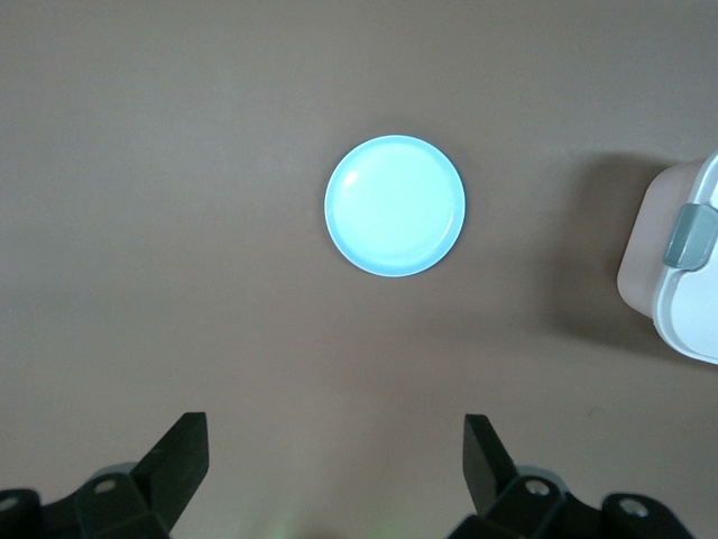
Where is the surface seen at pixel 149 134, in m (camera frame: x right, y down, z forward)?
(-0.295, -0.194, 0.599)

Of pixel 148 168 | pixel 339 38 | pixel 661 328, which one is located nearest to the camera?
pixel 661 328

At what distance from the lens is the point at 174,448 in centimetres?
12.5

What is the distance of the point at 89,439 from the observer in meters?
0.69

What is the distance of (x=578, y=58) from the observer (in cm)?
54.9

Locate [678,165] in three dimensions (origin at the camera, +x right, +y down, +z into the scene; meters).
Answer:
(0.386, -0.133, 0.527)

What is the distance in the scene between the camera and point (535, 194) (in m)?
0.58

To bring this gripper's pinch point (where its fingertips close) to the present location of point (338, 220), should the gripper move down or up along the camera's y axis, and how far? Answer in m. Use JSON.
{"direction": "up", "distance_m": 0.135}

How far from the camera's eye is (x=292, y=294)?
2.050 ft

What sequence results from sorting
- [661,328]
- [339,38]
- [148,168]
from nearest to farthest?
[661,328] → [339,38] → [148,168]

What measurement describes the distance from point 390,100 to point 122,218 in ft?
1.35

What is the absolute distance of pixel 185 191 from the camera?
609 millimetres

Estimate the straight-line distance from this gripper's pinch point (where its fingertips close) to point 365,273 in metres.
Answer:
0.45

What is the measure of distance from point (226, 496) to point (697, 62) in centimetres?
90.0

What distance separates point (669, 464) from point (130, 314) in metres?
0.82

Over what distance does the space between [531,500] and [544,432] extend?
611 millimetres

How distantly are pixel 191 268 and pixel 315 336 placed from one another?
0.672ft

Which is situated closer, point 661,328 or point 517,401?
point 661,328

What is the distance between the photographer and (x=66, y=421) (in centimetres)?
68.2

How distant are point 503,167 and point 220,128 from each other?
38.6 centimetres

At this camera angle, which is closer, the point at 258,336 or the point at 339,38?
the point at 339,38

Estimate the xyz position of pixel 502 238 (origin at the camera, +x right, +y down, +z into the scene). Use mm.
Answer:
(190, -49, 594)

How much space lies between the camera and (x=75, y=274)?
0.64 m

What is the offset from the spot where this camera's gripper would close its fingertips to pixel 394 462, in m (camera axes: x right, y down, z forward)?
(0.059, 0.223, 0.495)

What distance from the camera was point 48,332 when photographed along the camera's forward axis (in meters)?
0.66

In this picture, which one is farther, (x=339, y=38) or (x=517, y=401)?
(x=517, y=401)

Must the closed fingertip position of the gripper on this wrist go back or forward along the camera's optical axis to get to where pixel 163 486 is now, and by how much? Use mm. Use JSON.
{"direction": "back", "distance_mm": 46}
